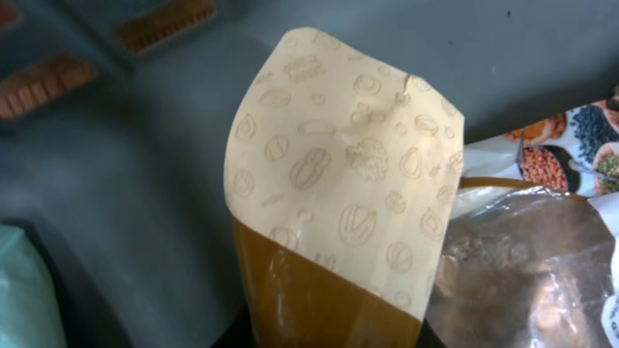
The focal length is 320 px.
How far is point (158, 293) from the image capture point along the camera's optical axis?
10.5cm

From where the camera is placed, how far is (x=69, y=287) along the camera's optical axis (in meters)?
0.102

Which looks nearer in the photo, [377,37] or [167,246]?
[167,246]

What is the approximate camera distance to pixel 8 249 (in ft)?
0.306

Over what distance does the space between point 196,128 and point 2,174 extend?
62 mm

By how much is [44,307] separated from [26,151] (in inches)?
1.96

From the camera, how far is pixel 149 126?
10.8 centimetres

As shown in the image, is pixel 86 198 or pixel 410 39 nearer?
pixel 86 198

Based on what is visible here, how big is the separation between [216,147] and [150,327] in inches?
2.53

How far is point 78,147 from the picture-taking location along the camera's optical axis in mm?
104

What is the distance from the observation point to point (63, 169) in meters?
0.104

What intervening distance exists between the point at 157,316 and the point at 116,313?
13mm

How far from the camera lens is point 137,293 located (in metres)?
0.104

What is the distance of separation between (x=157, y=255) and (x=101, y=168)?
0.035 metres

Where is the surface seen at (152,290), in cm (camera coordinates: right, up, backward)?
(-5.4, -3.9, -10.5)

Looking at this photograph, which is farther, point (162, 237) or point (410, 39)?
point (410, 39)

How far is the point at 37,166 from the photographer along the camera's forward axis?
102mm

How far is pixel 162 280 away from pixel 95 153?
49 mm

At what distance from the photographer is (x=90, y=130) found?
0.105 metres

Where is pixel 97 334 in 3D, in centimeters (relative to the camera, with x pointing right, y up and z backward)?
(-7.0, -5.3, -10.2)

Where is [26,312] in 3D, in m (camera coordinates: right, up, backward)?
(-0.082, -0.040, -0.090)
